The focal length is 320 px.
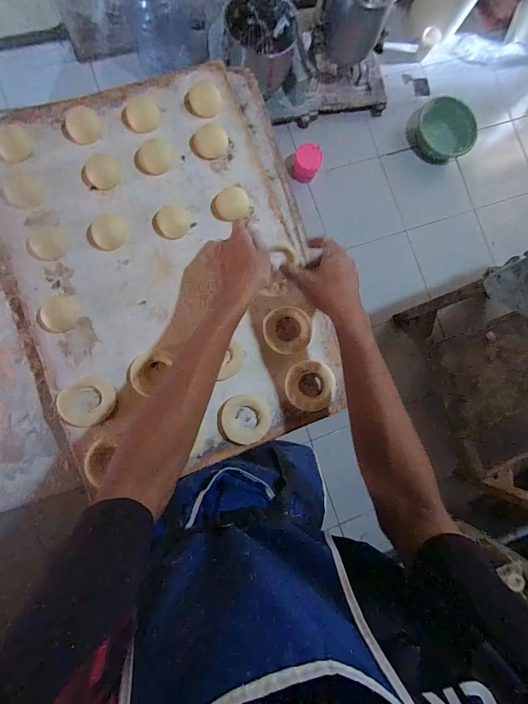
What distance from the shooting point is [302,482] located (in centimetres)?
55.0

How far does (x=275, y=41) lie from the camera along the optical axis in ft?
4.249

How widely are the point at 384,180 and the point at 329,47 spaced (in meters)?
0.607

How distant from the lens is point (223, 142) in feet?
1.656

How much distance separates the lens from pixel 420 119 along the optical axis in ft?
5.176

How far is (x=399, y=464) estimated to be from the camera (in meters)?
0.354

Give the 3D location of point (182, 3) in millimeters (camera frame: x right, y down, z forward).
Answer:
(-350, -1504, 1369)

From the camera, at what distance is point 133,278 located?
0.484 m

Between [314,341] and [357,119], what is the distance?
5.480 ft

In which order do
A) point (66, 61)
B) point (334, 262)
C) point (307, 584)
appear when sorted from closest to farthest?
1. point (307, 584)
2. point (334, 262)
3. point (66, 61)

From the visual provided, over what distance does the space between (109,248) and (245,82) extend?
375mm

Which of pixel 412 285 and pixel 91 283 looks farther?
pixel 412 285

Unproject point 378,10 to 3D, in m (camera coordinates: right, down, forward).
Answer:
(0.449, -1.346, 1.249)

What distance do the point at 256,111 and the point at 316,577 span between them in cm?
67.7

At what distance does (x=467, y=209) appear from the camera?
1643 mm

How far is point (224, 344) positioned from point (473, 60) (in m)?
2.466

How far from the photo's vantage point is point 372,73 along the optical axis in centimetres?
151.5

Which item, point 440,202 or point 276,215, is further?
point 440,202

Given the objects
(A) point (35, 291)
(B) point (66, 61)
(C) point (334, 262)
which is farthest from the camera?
(B) point (66, 61)

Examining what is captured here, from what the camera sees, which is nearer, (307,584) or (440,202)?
(307,584)

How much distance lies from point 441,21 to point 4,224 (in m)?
2.391

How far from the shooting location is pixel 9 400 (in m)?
0.493

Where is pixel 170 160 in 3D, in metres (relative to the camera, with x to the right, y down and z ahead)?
(-0.149, -0.303, 0.501)
